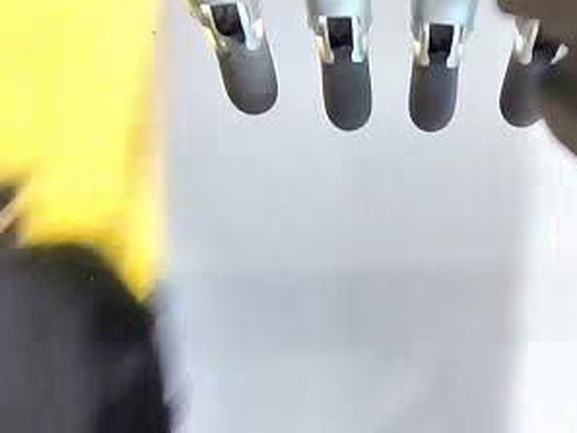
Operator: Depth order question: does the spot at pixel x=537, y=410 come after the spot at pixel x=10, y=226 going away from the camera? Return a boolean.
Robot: True
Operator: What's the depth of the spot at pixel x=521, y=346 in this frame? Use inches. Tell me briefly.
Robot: Depth: 21.1 in.
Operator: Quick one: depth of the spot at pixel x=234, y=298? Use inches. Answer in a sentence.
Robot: It's about 22.6 in away.
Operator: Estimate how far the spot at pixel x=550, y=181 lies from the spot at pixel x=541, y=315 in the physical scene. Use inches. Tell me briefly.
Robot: Around 5.4 in, point to point.
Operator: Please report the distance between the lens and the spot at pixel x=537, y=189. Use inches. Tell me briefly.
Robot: 22.2 in.
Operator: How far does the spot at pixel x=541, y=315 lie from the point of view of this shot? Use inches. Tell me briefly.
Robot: 21.3 in from the camera.
